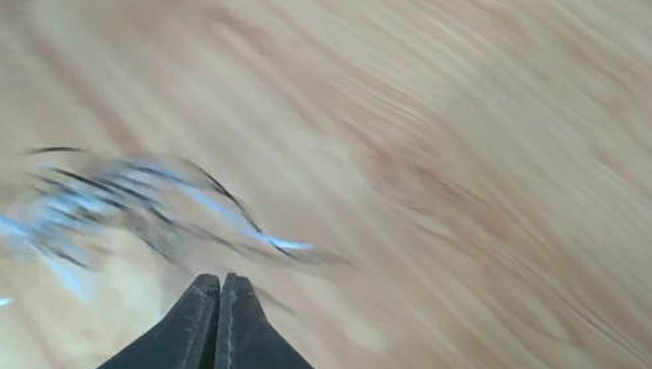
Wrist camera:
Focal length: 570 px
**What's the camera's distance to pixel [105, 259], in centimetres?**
34.5 centimetres

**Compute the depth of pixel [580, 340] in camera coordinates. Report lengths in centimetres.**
26.9 centimetres

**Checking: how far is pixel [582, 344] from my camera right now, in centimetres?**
26.9 centimetres

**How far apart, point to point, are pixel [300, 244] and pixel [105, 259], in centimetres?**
13.1 centimetres

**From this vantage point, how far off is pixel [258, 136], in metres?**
0.326 metres

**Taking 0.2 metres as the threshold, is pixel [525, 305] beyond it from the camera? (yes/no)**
Yes

